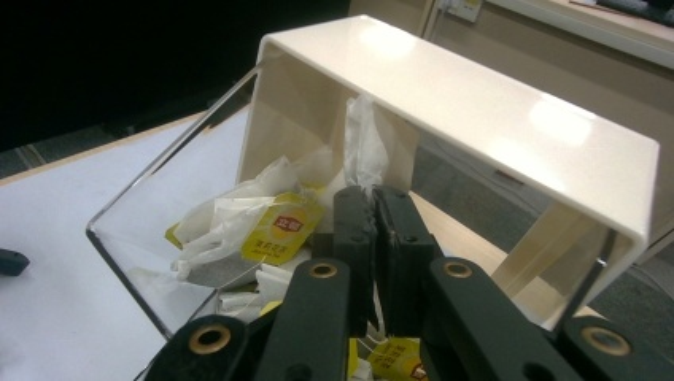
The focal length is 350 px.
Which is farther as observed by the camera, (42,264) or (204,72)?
(204,72)

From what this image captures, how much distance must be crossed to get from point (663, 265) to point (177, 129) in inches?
70.81

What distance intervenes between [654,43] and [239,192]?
1.405 metres

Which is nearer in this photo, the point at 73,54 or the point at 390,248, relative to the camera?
the point at 390,248

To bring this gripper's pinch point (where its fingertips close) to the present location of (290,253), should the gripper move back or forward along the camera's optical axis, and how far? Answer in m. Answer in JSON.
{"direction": "forward", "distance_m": 0.039}

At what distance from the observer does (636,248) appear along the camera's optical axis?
0.082 meters

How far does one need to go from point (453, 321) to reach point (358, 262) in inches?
1.06

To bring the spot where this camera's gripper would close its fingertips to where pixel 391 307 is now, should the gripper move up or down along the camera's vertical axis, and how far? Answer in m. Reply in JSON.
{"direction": "down", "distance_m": 0.019}

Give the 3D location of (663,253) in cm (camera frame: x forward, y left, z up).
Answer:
(140.7, -134.6, -25.3)

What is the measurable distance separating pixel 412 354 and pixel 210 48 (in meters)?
1.506

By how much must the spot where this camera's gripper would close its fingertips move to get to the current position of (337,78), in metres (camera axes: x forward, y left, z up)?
(0.004, 0.008, 0.046)

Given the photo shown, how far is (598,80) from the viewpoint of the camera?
115.5 cm

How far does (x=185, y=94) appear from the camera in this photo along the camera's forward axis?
1422 mm

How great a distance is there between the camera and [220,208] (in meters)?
0.135

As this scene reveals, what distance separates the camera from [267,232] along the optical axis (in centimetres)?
13.8

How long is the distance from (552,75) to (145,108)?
1.526m

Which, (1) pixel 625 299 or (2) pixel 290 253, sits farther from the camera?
(1) pixel 625 299

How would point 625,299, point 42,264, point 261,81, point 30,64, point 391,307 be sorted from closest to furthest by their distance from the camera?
point 391,307
point 261,81
point 42,264
point 30,64
point 625,299

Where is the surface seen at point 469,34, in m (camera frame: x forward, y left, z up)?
(1.352, -0.529, 0.622)

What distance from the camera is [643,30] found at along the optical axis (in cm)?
105.2

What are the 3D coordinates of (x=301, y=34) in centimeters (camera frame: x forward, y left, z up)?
(13.5, 1.4, 6.2)

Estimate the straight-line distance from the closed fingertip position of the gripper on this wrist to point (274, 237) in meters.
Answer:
0.046

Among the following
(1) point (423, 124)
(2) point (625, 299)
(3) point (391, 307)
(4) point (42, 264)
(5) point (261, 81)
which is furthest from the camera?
(2) point (625, 299)

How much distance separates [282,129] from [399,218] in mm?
93

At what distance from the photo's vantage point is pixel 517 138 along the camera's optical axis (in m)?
0.104

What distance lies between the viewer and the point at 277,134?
0.162m

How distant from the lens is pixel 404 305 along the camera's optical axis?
8.0cm
